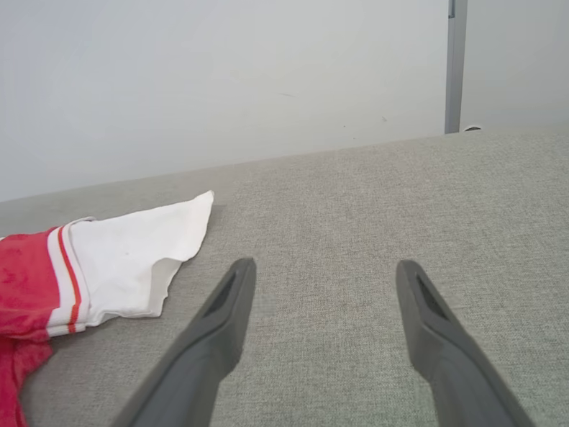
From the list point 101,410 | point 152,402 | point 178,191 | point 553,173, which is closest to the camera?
point 152,402

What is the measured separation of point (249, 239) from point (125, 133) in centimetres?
44.9

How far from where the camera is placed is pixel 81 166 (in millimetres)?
656

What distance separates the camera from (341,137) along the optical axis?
0.578 metres

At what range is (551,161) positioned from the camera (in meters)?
0.269

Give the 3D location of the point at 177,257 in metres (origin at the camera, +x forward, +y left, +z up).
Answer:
(0.255, 0.074, -0.031)

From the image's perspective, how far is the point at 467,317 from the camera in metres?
0.164

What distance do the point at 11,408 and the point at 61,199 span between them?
1.021 ft

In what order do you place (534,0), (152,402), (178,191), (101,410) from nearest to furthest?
1. (152,402)
2. (101,410)
3. (178,191)
4. (534,0)

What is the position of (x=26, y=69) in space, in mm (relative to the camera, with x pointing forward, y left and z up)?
(579, 388, 217)

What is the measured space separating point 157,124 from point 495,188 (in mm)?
518

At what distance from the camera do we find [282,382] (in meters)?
0.162

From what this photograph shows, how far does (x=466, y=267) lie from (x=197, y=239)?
0.186 m

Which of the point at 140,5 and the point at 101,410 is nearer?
the point at 101,410

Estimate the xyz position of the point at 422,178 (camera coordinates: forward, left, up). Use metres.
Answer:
(0.282, -0.114, 0.029)

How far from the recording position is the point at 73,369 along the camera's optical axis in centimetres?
19.9

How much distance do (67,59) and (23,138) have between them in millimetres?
174

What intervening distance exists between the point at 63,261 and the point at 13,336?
0.229ft

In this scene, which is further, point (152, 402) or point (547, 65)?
point (547, 65)

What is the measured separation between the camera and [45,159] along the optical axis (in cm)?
65.6

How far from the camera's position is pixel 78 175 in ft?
2.183

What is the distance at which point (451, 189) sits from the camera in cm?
25.8
